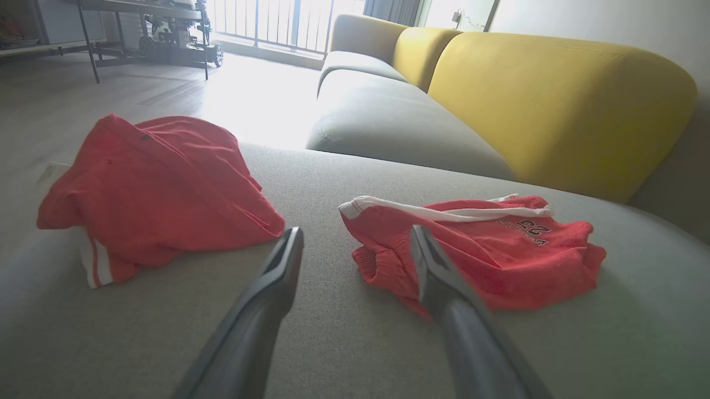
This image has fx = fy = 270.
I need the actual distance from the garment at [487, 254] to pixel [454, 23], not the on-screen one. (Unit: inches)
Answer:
95.6in.
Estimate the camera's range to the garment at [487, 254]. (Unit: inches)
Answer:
10.2in.
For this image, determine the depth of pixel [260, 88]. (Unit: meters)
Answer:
2.210m.
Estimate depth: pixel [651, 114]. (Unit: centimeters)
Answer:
59.4cm.
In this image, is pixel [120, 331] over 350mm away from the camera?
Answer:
Nope.
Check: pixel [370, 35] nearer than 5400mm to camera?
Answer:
Yep.
